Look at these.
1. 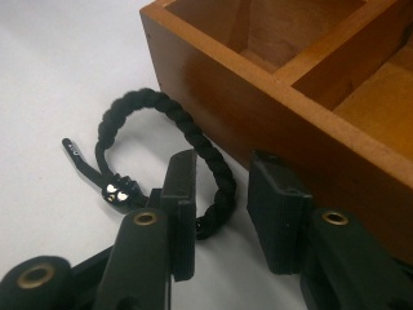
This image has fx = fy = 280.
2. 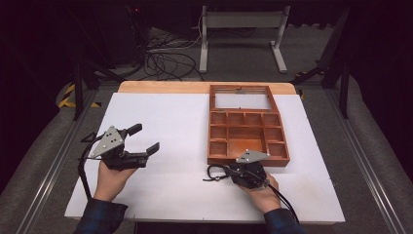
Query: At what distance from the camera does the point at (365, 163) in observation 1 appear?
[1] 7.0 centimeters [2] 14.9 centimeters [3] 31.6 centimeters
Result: 1
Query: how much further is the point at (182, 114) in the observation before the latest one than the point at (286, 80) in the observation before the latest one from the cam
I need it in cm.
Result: 2.8 centimeters.
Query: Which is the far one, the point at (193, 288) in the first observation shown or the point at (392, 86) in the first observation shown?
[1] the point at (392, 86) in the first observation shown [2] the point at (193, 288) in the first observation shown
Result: 1
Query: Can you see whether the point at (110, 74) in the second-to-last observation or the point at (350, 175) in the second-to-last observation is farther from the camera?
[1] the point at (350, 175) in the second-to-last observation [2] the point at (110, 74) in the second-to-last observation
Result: 2
